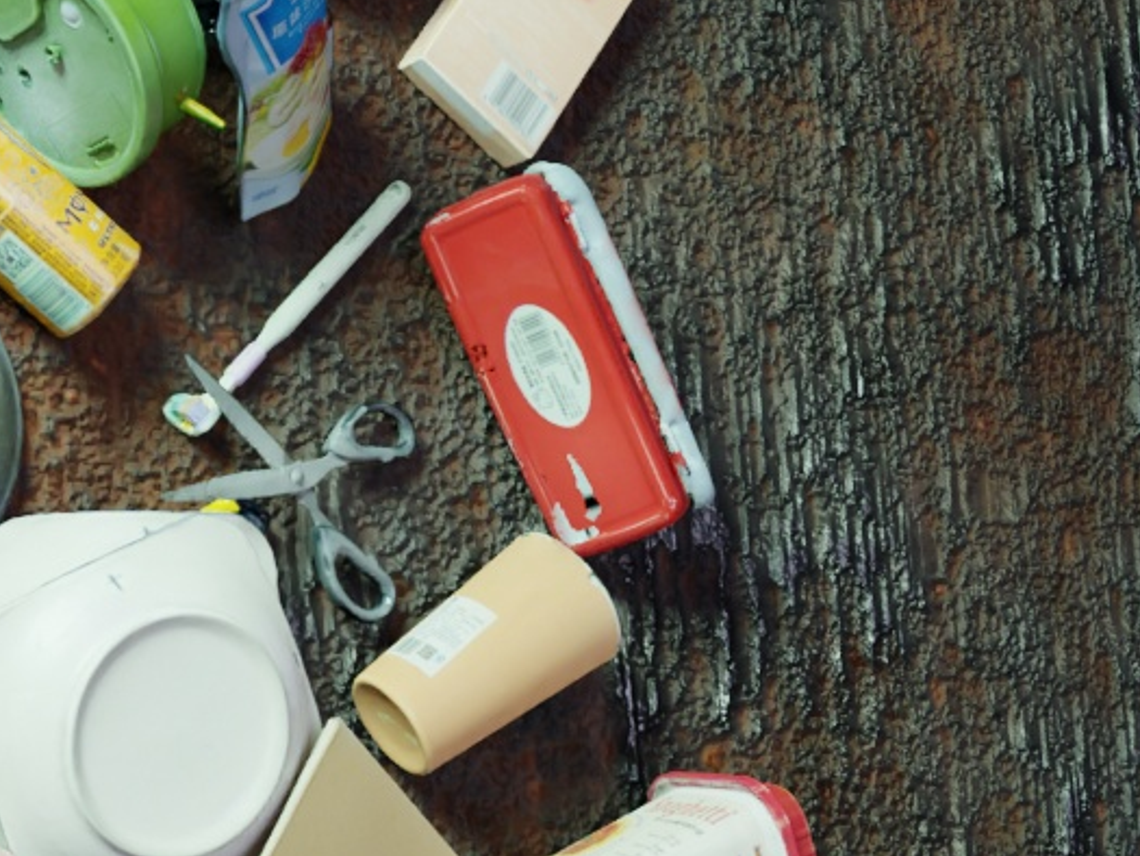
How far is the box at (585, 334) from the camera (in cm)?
106.4
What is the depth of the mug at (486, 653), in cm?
99.7
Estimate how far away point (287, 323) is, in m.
0.994
